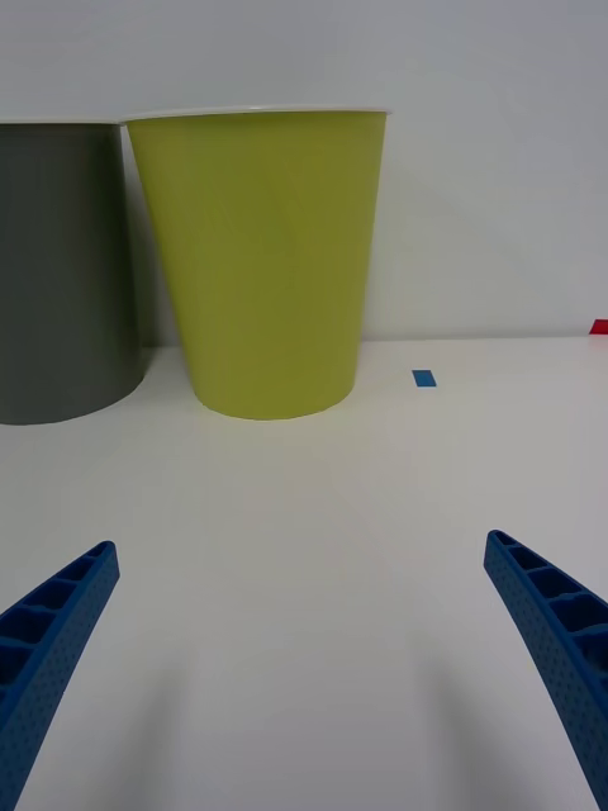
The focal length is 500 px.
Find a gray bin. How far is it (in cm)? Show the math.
Position in the image: (57, 273)
Endpoints: (78, 123), (78, 416)
Span in pixels = 416 - 123 = 293 px
Real span ≈ 23.0 cm
Distance = focal length * real span / span in pixels = 500 * 23.0 / 293 = 39.2 cm
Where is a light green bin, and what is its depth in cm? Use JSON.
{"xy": [264, 260], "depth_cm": 35.3}
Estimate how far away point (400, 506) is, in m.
0.326
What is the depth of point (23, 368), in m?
0.401
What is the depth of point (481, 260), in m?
0.545
